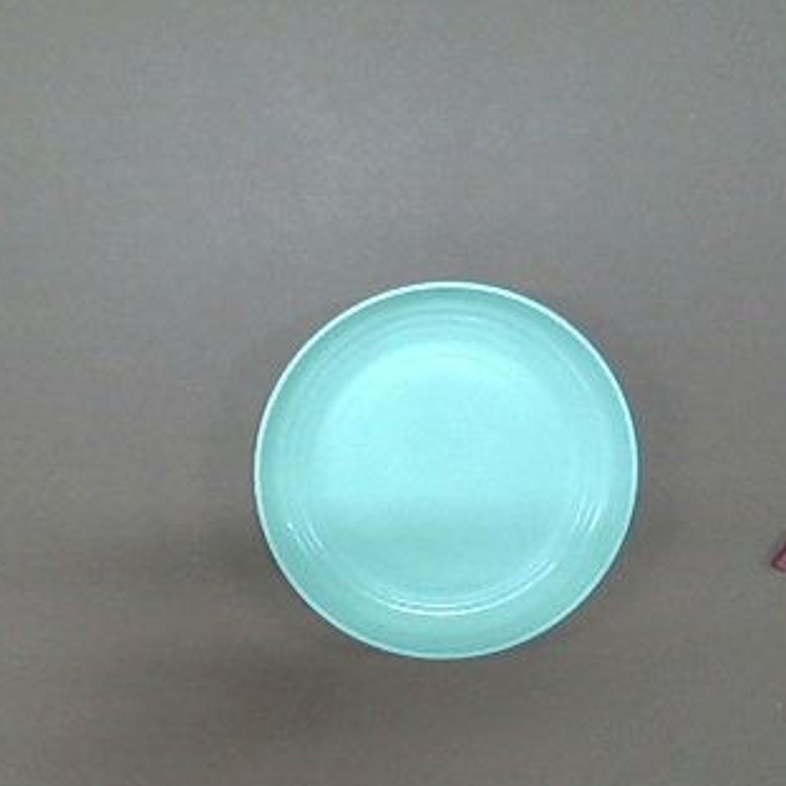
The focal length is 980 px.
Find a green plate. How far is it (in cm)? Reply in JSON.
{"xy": [447, 467], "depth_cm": 52.1}
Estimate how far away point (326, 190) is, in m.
0.505
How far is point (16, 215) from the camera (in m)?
0.510
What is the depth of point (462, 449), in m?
0.519
